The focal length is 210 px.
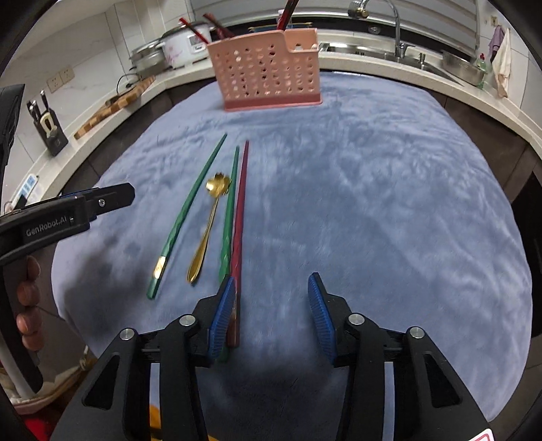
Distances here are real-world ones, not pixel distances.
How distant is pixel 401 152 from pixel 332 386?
10.01 inches

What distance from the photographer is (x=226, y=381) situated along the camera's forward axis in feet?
0.365

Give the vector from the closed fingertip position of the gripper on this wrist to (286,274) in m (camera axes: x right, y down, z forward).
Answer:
(0.009, -0.002, 0.023)

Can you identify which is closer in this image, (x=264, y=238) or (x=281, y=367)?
(x=281, y=367)

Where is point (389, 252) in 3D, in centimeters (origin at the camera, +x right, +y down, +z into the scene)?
(9.3, 1.9, 14.7)

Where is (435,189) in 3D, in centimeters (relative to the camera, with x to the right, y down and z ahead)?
(17.4, -4.1, 17.1)

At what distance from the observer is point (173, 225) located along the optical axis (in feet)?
0.650

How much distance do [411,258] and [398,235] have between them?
23 millimetres

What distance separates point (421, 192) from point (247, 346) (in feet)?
0.690

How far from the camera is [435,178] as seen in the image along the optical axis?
179 millimetres

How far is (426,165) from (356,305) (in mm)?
190

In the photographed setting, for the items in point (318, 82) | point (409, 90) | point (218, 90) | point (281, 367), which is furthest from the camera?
point (218, 90)

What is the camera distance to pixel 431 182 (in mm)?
177

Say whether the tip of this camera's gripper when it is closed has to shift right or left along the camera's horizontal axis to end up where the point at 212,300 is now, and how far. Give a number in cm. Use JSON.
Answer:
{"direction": "left", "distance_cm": 3.0}

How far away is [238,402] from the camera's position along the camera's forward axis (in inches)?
3.98

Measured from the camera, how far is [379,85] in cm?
37.4

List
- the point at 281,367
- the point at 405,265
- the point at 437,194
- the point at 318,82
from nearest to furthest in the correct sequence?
the point at 281,367, the point at 405,265, the point at 437,194, the point at 318,82

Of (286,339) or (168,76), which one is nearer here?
(286,339)

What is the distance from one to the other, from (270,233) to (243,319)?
73mm

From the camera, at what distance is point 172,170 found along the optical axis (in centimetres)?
25.2

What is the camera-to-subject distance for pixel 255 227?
7.14 inches

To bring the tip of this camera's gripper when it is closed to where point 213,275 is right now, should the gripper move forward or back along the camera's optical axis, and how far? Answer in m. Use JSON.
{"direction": "forward", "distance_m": 0.031}

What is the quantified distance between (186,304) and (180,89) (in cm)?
81.4

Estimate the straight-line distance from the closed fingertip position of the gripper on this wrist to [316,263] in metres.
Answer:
0.042

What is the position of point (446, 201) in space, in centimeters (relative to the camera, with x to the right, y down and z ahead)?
(18.0, -2.7, 16.0)

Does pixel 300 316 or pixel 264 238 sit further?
pixel 264 238

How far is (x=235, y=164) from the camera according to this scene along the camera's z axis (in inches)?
9.34
